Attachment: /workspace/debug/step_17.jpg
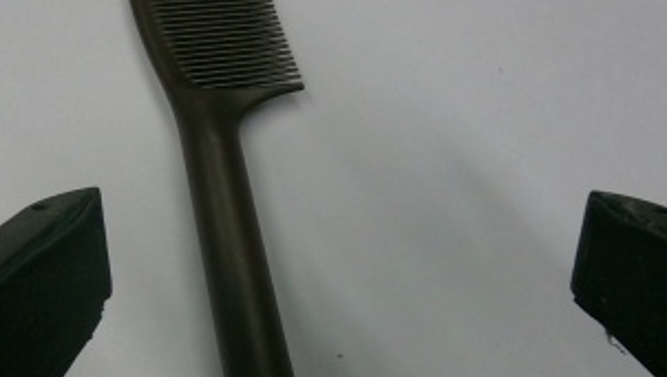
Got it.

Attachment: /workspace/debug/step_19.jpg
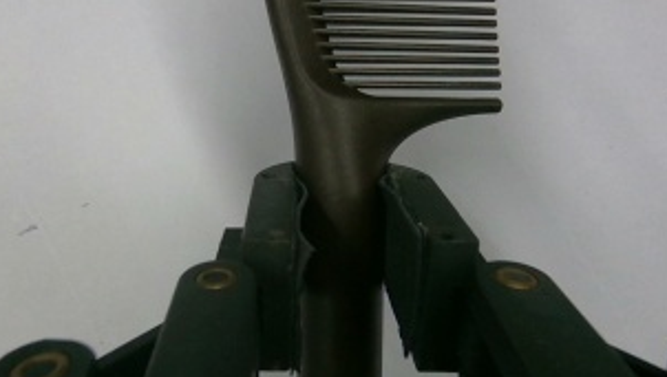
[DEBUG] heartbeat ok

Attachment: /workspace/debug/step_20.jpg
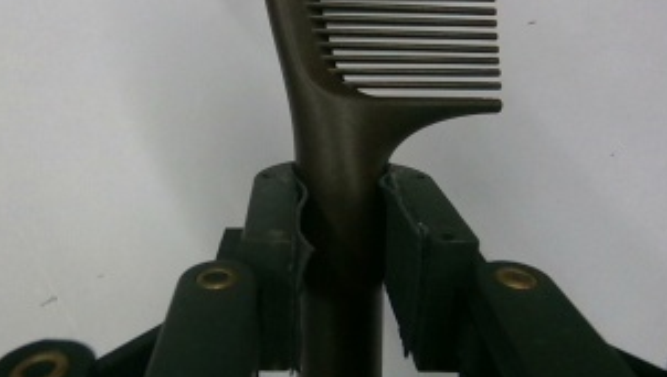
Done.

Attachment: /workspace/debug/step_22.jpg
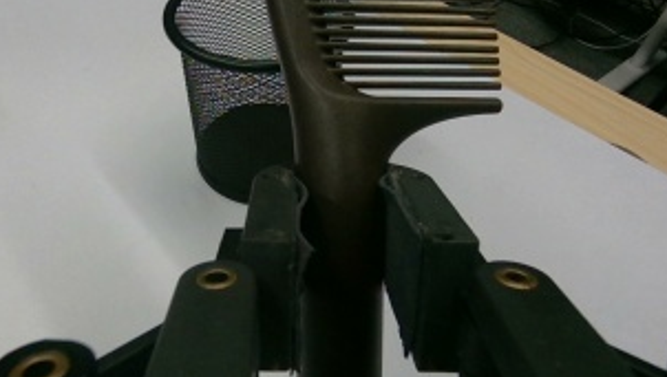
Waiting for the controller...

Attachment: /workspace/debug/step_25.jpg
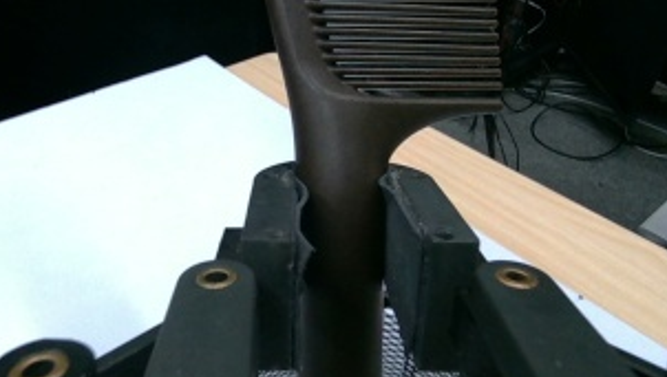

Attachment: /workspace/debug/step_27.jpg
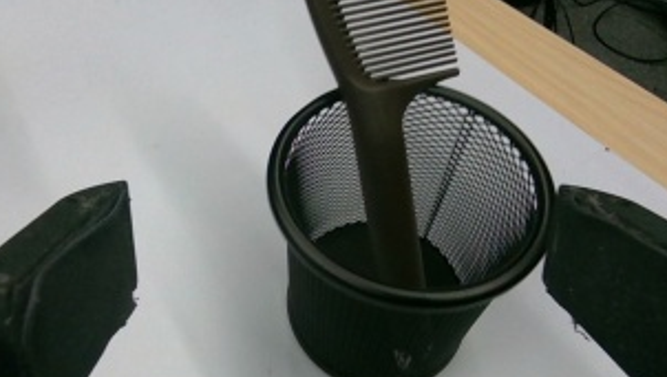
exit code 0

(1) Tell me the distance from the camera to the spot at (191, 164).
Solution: Its depth is about 0.278 m.
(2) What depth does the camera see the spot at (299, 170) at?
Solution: 0.177 m or so.
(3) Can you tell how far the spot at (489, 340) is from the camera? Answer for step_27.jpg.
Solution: 0.224 m from the camera.
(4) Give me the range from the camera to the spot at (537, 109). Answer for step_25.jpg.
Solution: The depth is 1.665 m.
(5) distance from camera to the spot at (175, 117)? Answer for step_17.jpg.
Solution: Looks like 0.154 m.
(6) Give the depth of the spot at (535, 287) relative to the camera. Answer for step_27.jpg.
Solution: 0.240 m, roughly.
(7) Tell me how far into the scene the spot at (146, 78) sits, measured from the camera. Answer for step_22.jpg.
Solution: 0.336 m from the camera.
